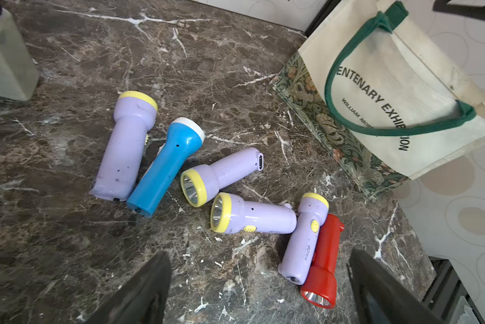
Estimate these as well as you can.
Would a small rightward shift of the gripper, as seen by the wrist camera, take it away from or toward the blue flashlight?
away from

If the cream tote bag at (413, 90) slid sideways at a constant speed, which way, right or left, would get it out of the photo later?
left

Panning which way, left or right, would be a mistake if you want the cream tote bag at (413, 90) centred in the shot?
left

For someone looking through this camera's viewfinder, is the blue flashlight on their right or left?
left

